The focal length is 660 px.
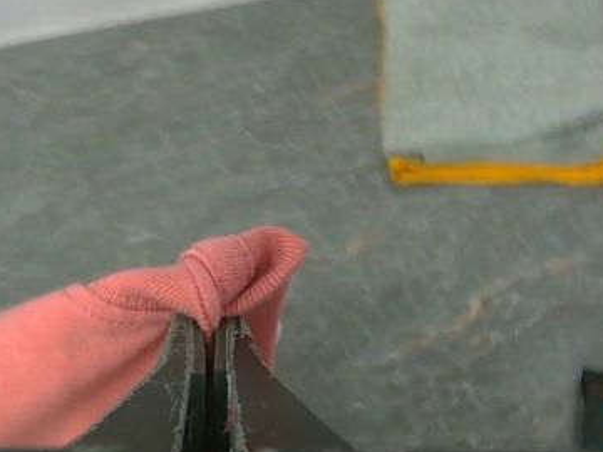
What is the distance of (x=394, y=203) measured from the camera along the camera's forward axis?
0.61m

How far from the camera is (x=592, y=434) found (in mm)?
475

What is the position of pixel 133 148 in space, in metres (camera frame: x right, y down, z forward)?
(-0.178, -0.082, 0.675)

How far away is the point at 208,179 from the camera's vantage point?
0.64 meters

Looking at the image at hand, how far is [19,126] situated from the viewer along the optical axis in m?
0.71

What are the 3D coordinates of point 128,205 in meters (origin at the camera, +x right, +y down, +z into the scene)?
(-0.174, -0.021, 0.640)

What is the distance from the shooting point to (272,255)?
0.509 ft

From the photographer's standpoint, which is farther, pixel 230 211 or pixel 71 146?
pixel 71 146

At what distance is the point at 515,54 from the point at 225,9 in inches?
12.85

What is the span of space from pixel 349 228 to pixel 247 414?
1.691 ft

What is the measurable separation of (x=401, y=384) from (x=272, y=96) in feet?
1.06

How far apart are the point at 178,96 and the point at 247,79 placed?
0.251 ft

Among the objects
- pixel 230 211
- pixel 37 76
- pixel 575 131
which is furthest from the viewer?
pixel 37 76

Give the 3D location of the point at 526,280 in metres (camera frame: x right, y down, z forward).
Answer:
(0.182, 0.045, 0.559)

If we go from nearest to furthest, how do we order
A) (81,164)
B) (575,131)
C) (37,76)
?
(575,131) → (81,164) → (37,76)

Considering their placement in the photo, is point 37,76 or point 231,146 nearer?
point 231,146

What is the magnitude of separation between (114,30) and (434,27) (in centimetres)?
37.3

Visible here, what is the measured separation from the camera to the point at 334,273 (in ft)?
1.91

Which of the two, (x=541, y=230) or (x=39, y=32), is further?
(x=39, y=32)

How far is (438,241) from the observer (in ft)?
1.92

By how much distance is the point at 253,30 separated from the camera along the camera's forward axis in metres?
0.73

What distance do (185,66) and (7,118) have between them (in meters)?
0.21

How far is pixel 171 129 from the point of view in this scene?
0.68m
